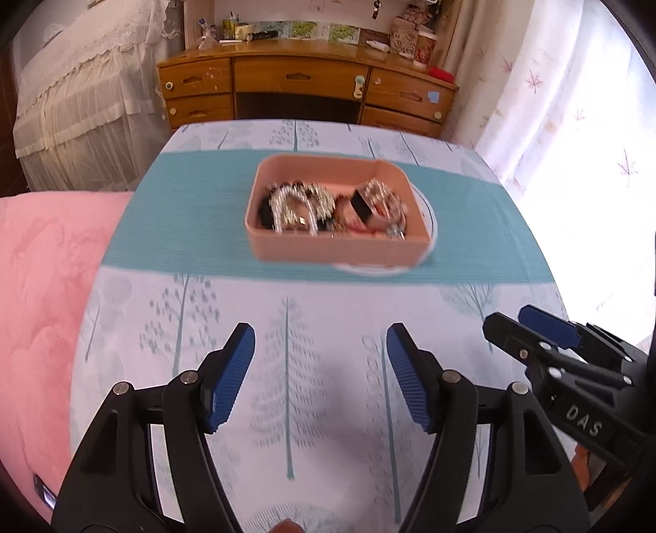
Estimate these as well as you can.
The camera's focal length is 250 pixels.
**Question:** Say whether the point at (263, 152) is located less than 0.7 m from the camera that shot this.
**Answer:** Yes

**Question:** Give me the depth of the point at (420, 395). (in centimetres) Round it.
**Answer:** That's 7 cm.

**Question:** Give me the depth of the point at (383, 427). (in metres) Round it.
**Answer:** That's 0.17 m.

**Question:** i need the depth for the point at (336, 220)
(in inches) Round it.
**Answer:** That's 11 in.

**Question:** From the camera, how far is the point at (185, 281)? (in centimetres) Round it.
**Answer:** About 23 cm from the camera.

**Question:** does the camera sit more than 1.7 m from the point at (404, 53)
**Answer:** No

